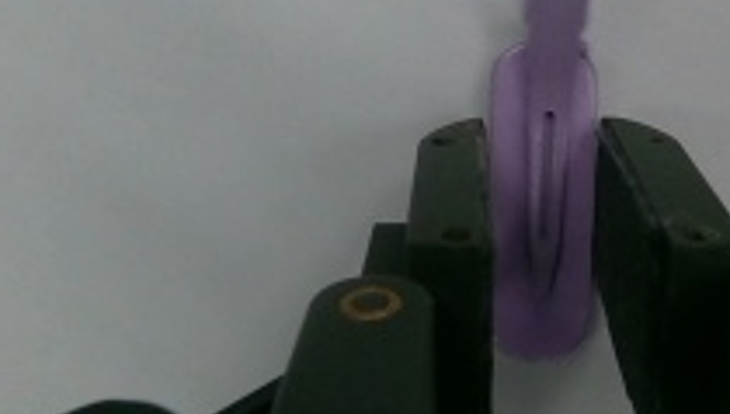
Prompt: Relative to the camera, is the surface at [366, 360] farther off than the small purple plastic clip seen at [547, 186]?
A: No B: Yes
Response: A

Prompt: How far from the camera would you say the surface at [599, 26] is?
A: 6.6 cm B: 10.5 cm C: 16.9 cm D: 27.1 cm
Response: B

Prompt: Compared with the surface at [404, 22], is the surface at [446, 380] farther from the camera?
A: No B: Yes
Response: A

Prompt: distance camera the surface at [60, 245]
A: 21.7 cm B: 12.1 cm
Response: B

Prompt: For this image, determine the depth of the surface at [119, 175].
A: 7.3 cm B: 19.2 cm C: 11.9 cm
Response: C

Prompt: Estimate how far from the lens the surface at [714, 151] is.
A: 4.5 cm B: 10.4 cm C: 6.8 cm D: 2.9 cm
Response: B

